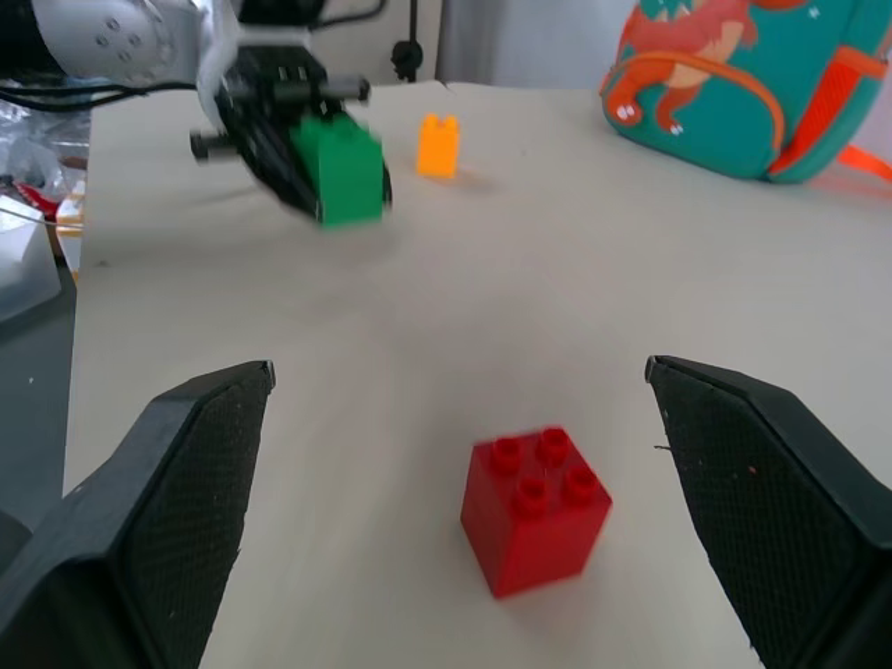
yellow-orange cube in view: yes
